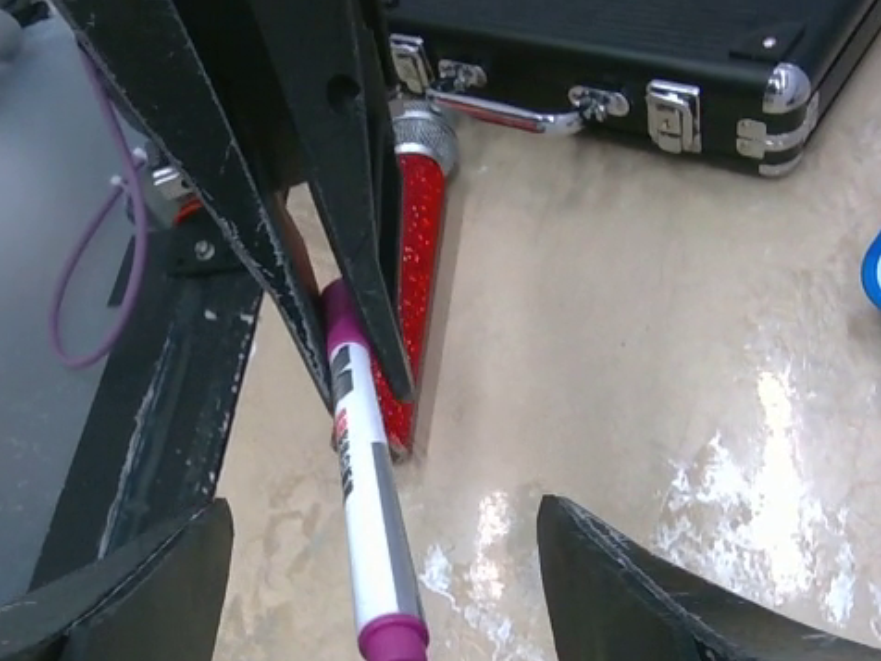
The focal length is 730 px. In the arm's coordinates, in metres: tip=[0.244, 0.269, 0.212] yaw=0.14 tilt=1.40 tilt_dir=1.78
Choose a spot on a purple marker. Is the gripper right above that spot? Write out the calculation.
Purple marker: at (387, 610)
Where the gripper would land: (381, 513)
Gap right in the picture ~ 0.011 m
Gap up in the picture ~ -0.027 m
Picture right, in the arm's axes = (cos(yaw), sin(yaw)) = (cos(0.14), sin(0.14)) = (0.990, 0.140)
Picture up, in the arm's axes = (-sin(yaw), cos(yaw)) = (-0.140, 0.990)
Move = gap right * picture right + gap up * picture up = 0.011 * (0.990, 0.140) + (-0.027) * (-0.140, 0.990) = (0.015, -0.025) m
New position = tip + move = (0.244, 0.269) + (0.015, -0.025) = (0.259, 0.244) m
Length of the move = sqrt(0.015**2 + (-0.025)**2) = 0.029 m
Lined up (within 0.02 m)? 0.029 >= 0.02, so no
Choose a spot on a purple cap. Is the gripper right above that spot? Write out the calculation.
Purple cap: at (393, 645)
Where the gripper would land: (381, 513)
Gap right in the picture ~ 0.013 m
Gap up in the picture ~ -0.033 m
Picture right, in the arm's axes = (cos(yaw), sin(yaw)) = (cos(0.14), sin(0.14)) = (0.990, 0.140)
Picture up, in the arm's axes = (-sin(yaw), cos(yaw)) = (-0.140, 0.990)
Move = gap right * picture right + gap up * picture up = 0.013 * (0.990, 0.140) + (-0.033) * (-0.140, 0.990) = (0.017, -0.031) m
New position = tip + move = (0.244, 0.269) + (0.017, -0.031) = (0.261, 0.238) m
Length of the move = sqrt(0.017**2 + (-0.031)**2) = 0.035 m
Lined up (within 0.02 m)? 0.035 >= 0.02, so no
